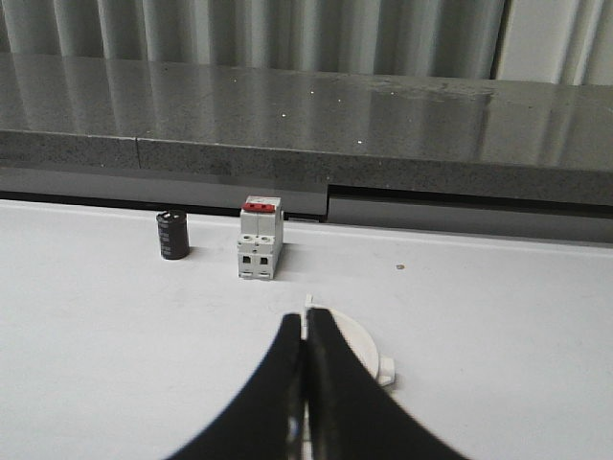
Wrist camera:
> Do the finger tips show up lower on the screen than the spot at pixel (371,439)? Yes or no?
no
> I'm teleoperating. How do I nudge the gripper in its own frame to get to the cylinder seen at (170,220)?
14.4cm to the left, 10.4cm down, 36.1cm forward
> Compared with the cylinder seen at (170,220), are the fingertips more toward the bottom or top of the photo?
bottom
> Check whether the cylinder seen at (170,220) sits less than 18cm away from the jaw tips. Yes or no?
no
